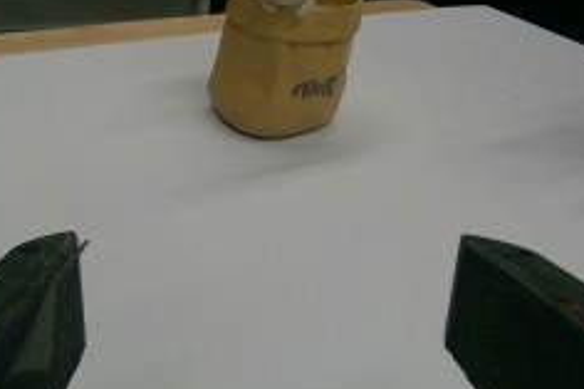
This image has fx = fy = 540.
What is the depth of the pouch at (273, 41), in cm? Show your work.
Real size: about 7.5 cm
Edges: (223, 29), (348, 59)
Size in pixels = sqrt((348 - 223)^2 + (59 - 29)^2) = 129 px
Distance = focal length * real size / size in pixels = 540 * 7.5 / 129 = 31.4 cm
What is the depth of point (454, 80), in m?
0.43
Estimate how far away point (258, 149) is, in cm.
31.9
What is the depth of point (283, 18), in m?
0.28
